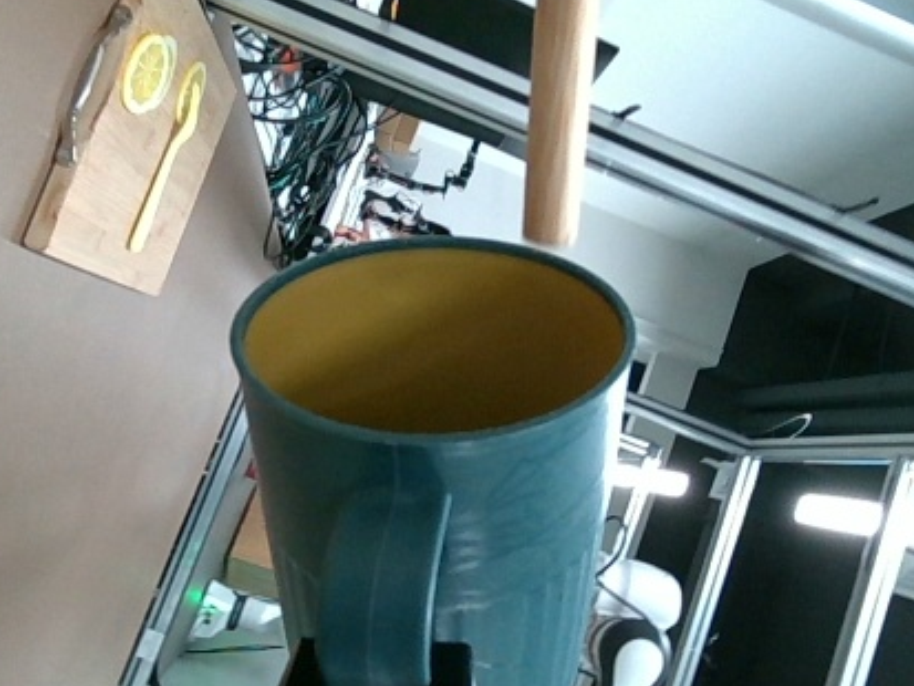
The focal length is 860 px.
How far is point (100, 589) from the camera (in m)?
1.30
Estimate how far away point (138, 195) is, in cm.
72.9
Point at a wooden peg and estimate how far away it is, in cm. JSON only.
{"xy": [567, 34], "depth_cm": 15.2}
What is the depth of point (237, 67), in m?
0.94
